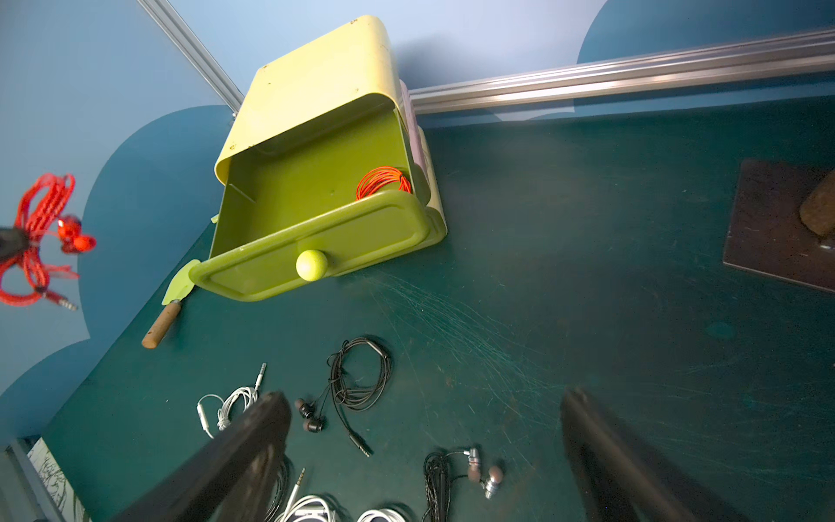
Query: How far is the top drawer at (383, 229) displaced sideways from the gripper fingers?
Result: Close to 1.1 inches left.
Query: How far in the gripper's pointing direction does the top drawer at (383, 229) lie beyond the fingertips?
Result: 5.9 inches in the pointing direction.
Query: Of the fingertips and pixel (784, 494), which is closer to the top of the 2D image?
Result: The fingertips are nearer the top of the 2D image than pixel (784, 494).
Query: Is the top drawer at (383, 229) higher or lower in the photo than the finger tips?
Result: In the photo, the top drawer at (383, 229) appears higher than the finger tips.
